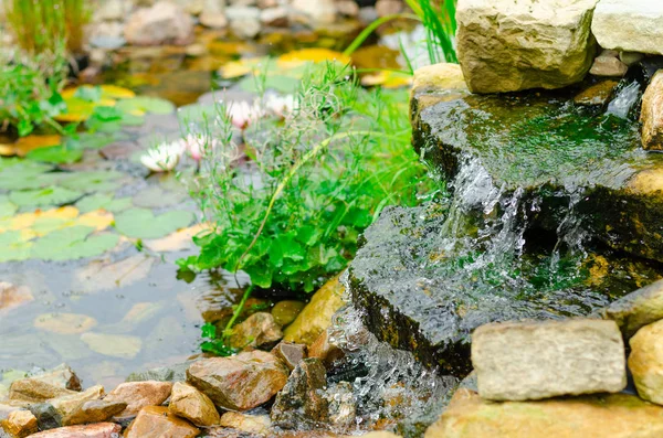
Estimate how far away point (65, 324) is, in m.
3.49
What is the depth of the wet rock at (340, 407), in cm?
261.3
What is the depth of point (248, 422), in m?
2.66
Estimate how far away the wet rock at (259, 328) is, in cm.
325.2
